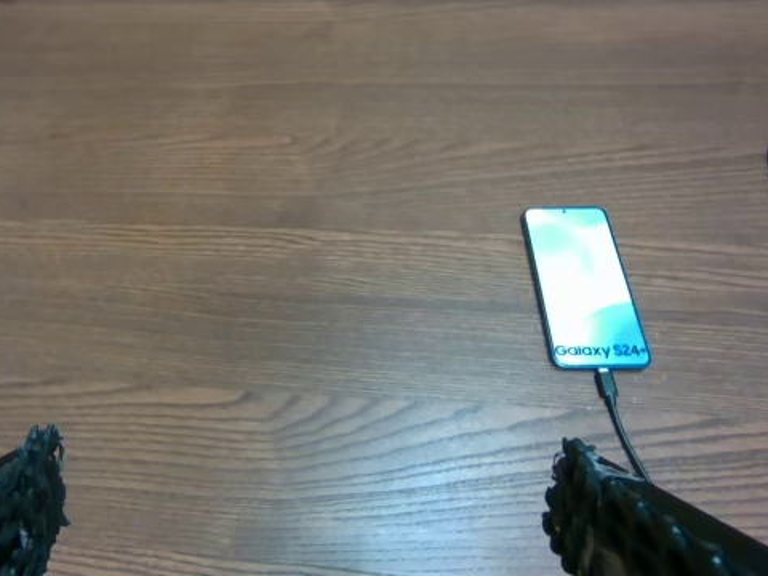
<question>width of the phone at (x=588, y=304)?</question>
<answer>About 7.7 centimeters.</answer>
<question>distance from camera to the phone at (x=588, y=304)?</question>
<answer>About 43.2 centimeters.</answer>
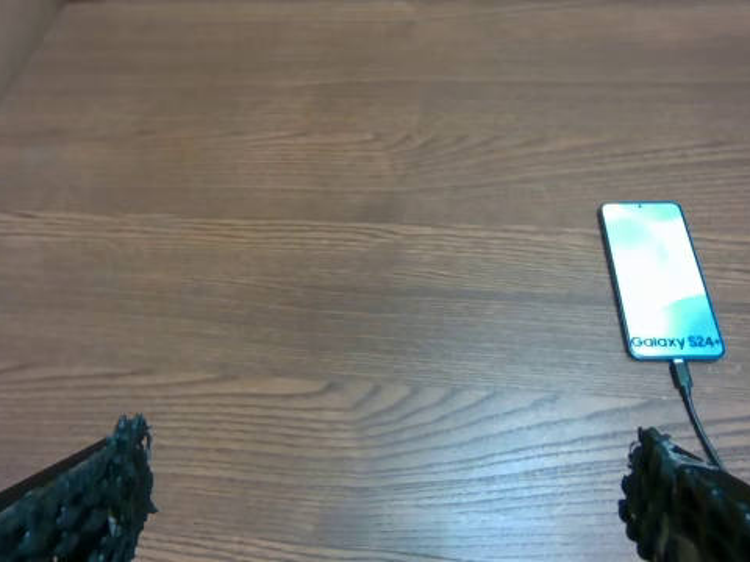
<question>distance from camera to the phone at (x=663, y=298)?</question>
<answer>About 43.1 centimeters.</answer>
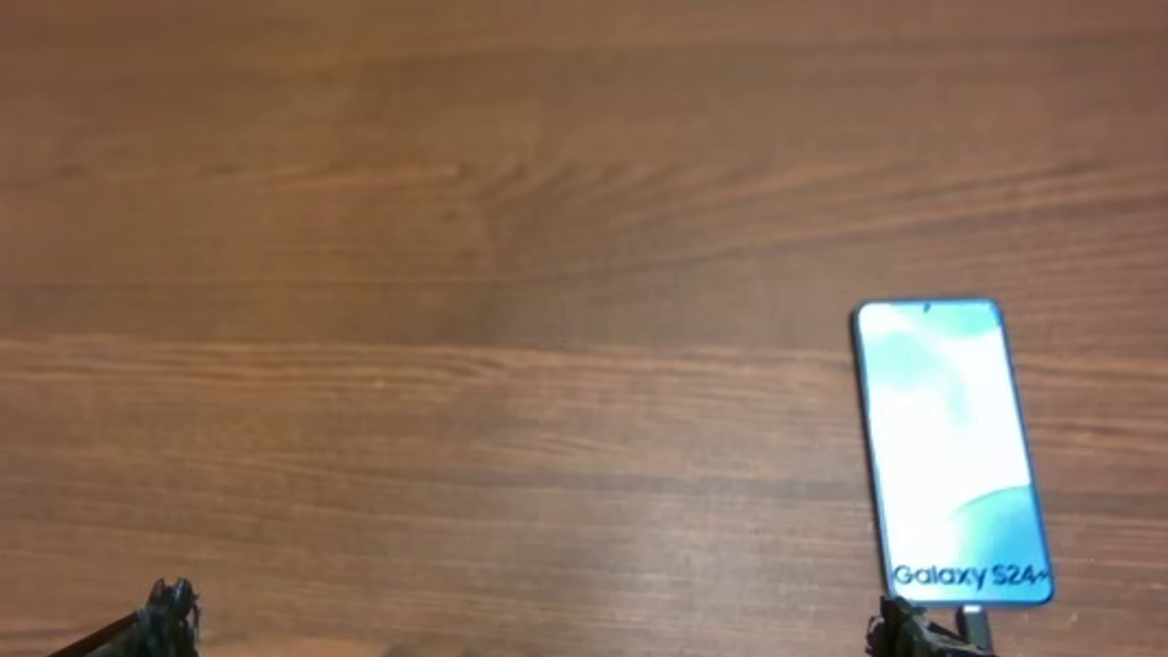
<question>distance from camera to the phone at (x=963, y=542)?</question>
<answer>About 34.1 centimeters.</answer>
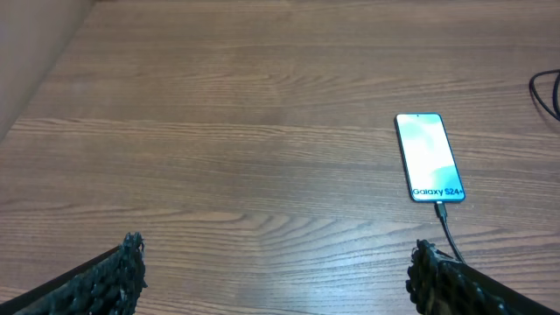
<question>distance from camera to the phone at (x=430, y=167)?</question>
<answer>About 43.1 centimeters.</answer>
